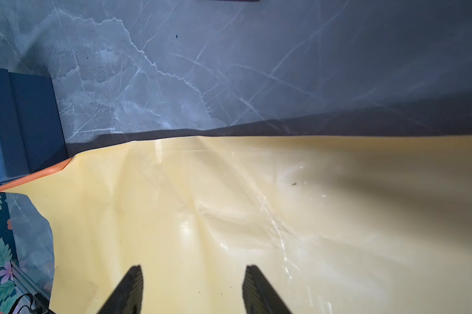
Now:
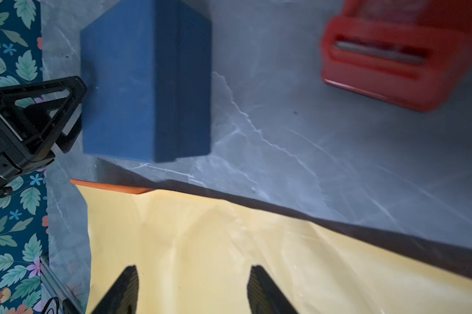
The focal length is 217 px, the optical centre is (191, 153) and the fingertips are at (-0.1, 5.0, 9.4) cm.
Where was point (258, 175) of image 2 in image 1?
[160, 107]
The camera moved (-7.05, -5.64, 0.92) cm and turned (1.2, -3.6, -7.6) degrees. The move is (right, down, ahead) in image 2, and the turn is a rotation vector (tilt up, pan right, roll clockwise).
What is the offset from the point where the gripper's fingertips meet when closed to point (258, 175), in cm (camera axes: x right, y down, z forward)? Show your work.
Match in image 1: (160, 107)
Lens distortion: small
Without the rotation = (160, 107) rotated by (-1.2, 3.6, 7.6) degrees = (180, 109)
Disparity in x = 180 - 258 = -78 px
Pixels from centre = 180 - 191 = -11 px
Depth = (focal length · move right - pixels from centre · move ahead) / disparity = (217 · (-7.05) - (-11) · 0.92) / (-78) = (-1529.85 - (-10.12)) / (-78) = -1519.73 / (-78) = 19.5 cm
Right of the camera = (x - centre x) · depth / focal length = (258 - 191) · 19.5 / 217 = 6.0 cm
Down from the camera = (y - centre y) · depth / focal length = (175 - 153) · 19.5 / 217 = 2.0 cm
Offset = (right, down, depth) - fingertips = (6.0, 2.0, 19.5) - (-0.1, 5.0, 9.4) = (6.1, -3.0, 10.1) cm
Between the fingers? no
